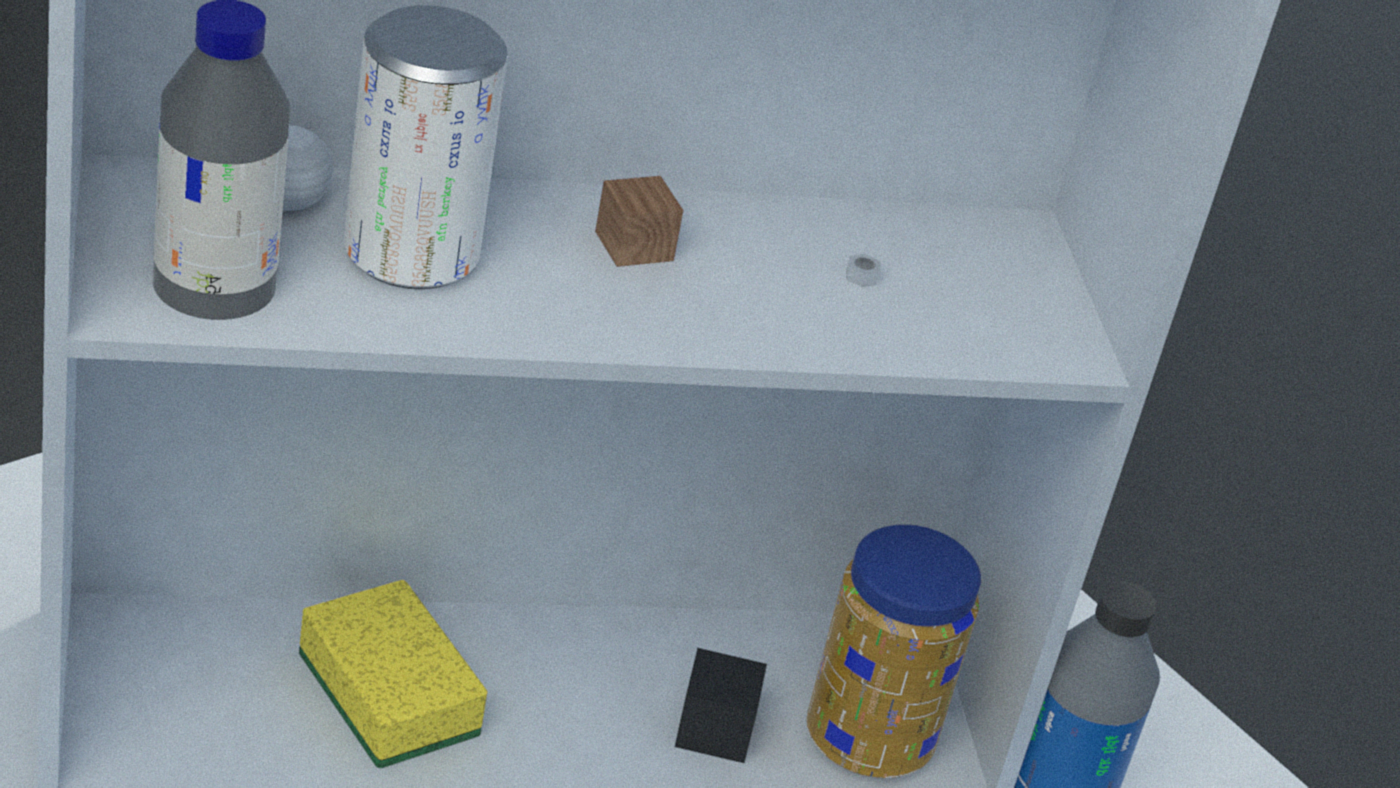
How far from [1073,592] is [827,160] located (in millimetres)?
260

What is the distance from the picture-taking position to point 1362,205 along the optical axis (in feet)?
12.179

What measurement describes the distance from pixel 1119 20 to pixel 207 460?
541mm

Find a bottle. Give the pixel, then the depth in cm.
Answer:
(1096, 696), 139.1 cm

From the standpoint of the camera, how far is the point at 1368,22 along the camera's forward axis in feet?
13.684

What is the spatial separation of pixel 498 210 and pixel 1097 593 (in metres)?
1.742

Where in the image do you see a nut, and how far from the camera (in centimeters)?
(863, 270), 130.9 centimeters

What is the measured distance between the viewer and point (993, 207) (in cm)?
139.3

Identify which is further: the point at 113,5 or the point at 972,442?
the point at 972,442

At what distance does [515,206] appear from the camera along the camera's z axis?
131.9cm

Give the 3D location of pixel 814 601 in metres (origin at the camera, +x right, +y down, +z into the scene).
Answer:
(0.068, 0.124, 1.556)

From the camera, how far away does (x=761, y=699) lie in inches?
58.81

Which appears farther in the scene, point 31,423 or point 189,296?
point 31,423

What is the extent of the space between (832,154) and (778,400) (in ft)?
0.536

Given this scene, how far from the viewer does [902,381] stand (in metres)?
1.260

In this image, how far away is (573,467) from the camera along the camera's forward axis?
4.805 feet

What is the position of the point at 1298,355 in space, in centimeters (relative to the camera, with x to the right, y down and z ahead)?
(77.5, -5.0, 338.3)

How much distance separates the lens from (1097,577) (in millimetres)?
2958

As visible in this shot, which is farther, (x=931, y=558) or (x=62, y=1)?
(x=931, y=558)
